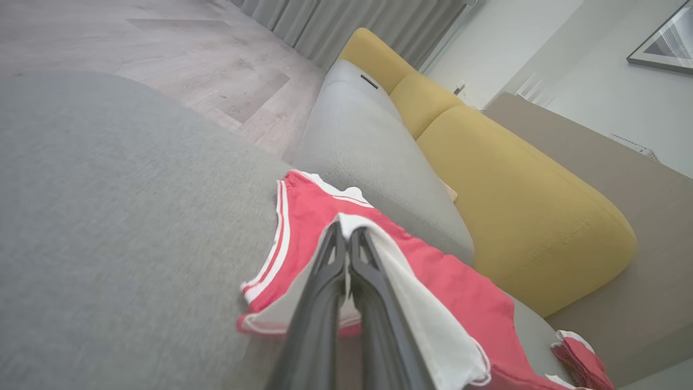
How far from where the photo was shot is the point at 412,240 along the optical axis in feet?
1.416

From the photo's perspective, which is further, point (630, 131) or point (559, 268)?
point (630, 131)

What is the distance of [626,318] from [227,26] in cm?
294.1

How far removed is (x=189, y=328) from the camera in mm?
163

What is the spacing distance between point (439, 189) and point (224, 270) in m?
0.874

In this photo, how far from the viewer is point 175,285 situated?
175 mm

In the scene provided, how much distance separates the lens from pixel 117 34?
105.2 centimetres

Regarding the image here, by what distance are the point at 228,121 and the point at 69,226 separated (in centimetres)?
106.0

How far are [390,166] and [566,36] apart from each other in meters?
1.721

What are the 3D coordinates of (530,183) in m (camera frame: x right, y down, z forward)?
(0.584, -0.071, 0.823)

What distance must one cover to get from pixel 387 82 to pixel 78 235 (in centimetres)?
285.1

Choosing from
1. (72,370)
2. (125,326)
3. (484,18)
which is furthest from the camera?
(484,18)

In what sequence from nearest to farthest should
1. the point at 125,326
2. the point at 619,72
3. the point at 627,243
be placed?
the point at 125,326 < the point at 627,243 < the point at 619,72

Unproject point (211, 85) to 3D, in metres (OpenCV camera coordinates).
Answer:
(-0.641, -0.574, 1.241)

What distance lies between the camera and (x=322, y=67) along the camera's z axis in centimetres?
341.0

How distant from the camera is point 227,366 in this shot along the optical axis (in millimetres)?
160

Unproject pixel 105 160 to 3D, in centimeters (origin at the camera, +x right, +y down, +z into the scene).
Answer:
(-20.1, -3.9, 21.3)

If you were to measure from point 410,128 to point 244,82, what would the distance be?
1078mm

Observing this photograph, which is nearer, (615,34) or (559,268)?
(559,268)

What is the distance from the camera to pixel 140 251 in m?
0.177

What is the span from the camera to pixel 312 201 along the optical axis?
0.337 meters

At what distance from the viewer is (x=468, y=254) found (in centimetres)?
78.5

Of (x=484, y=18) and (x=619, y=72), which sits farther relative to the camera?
(x=484, y=18)
